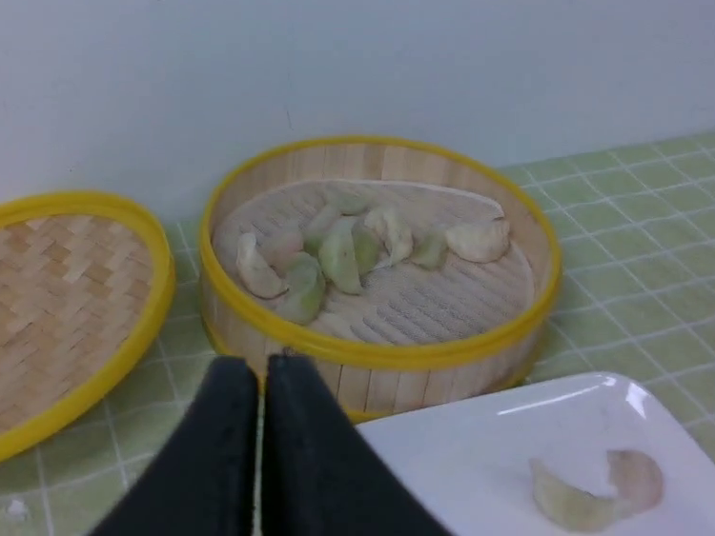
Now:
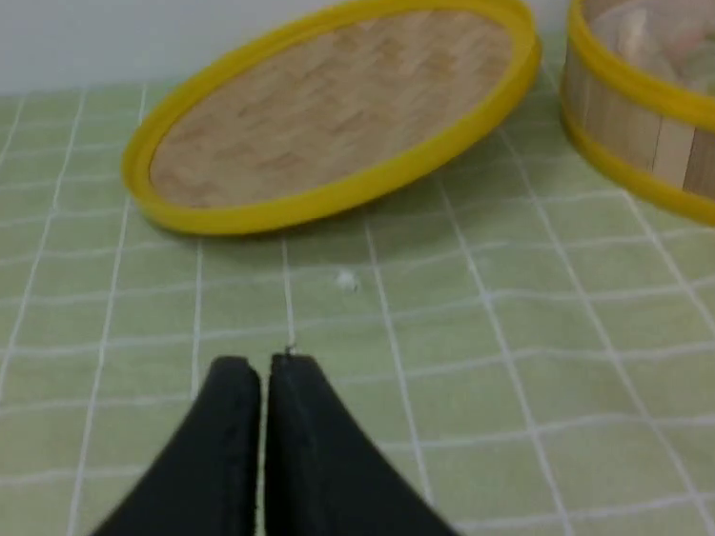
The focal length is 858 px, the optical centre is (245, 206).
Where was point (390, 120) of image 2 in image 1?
[54, 338]
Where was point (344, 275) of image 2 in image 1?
[15, 504]
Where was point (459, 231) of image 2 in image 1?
[116, 443]
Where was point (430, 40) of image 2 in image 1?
[89, 249]
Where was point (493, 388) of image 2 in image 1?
out of view
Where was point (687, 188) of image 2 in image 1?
hidden
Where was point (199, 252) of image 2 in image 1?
out of view
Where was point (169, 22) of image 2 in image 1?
out of view
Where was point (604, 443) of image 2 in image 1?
out of view
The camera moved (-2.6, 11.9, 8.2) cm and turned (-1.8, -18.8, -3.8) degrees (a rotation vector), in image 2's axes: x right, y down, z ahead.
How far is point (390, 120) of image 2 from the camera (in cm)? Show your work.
Same point in image 1: (54, 338)
Lens distortion: small
Without the rotation = (54, 338) rotated by (1.8, 18.8, 3.8) degrees = (332, 305)
Disparity in y = 305 - 120 = 185 px
Pixels from centre = 305 - 206 = 99 px
Depth = (focal length * move down - pixels from centre * move ahead) / disparity = (858 * 11.9 - 99 * 8.2) / 185 = (10210.2 - 811.8) / 185 = 9398.4 / 185 = 50.8 cm
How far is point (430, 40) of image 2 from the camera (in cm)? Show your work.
Same point in image 1: (89, 249)
Lens distortion: small
Without the rotation = (89, 249) rotated by (1.8, 18.8, 3.8) degrees = (371, 221)
Disparity in y = 221 - 40 = 181 px
Pixels from centre = 221 - 206 = 15 px
Depth = (focal length * move down - pixels from centre * move ahead) / disparity = (858 * 11.9 - 15 * 8.2) / 181 = (10210.2 - 123) / 181 = 10087.2 / 181 = 55.7 cm
